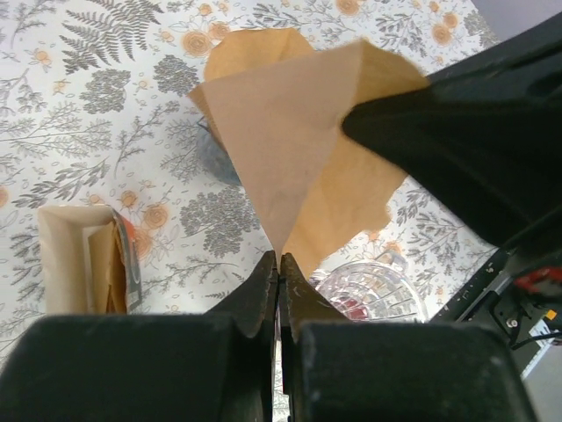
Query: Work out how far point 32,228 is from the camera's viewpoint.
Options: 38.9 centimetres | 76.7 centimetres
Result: 38.9 centimetres
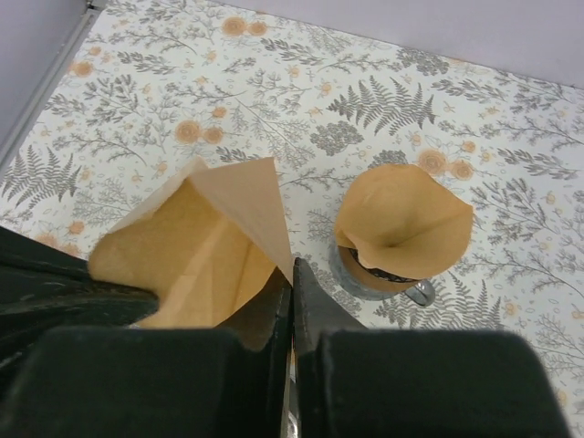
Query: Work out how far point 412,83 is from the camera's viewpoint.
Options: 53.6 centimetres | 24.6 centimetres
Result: 53.6 centimetres
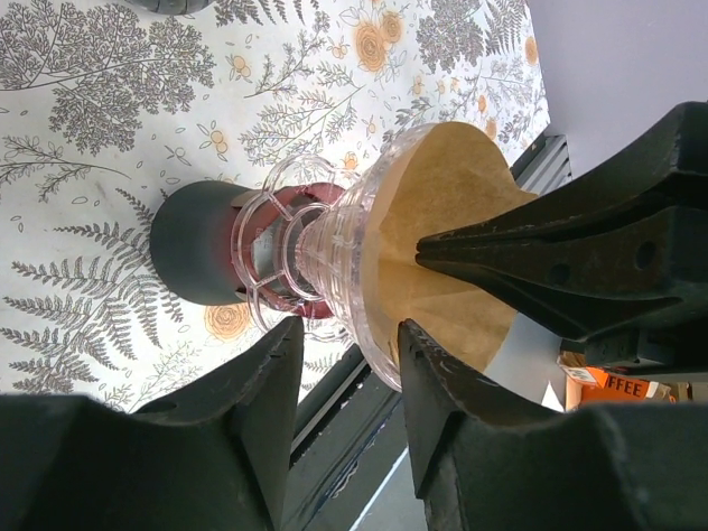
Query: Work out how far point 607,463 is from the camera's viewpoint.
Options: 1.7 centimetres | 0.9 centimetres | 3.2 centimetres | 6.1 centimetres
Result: 3.2 centimetres
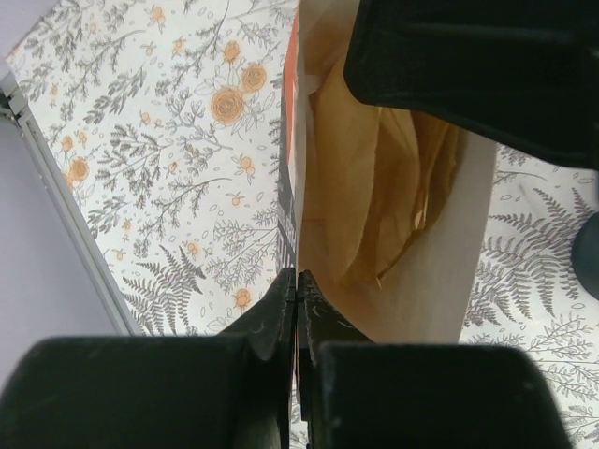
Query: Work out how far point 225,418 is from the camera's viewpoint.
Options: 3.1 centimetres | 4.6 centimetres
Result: 3.1 centimetres
